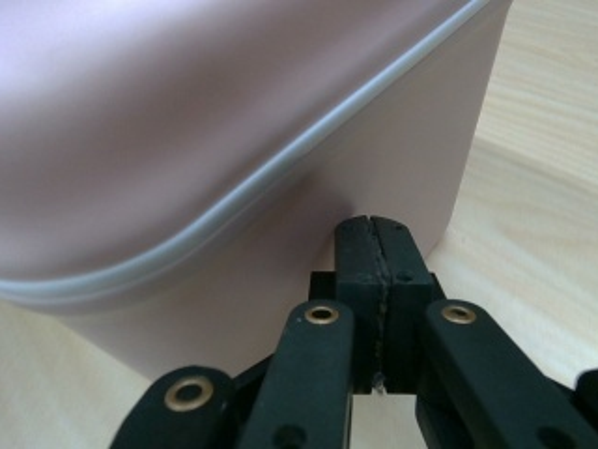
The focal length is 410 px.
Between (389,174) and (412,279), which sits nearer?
(412,279)

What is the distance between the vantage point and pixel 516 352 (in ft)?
0.192

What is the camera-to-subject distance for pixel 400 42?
0.272 feet

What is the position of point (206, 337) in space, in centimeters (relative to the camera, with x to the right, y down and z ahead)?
(-2.0, 2.4, 9.0)

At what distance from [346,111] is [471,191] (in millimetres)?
168

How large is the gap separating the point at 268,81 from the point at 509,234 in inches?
6.96

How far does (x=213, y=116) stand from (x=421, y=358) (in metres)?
0.057

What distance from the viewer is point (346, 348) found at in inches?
2.43

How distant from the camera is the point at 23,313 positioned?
21.2cm

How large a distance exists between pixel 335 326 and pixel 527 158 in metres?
0.219

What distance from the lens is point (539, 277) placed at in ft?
0.606

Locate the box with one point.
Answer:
(170,120)

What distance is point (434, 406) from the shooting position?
71 mm

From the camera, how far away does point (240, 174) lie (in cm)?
7.2

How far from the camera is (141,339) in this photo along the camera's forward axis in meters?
0.083

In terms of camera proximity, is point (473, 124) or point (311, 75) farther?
point (473, 124)

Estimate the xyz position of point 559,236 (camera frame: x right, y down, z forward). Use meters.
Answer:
(0.133, 0.006, 0.197)

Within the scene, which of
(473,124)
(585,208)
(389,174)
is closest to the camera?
(389,174)
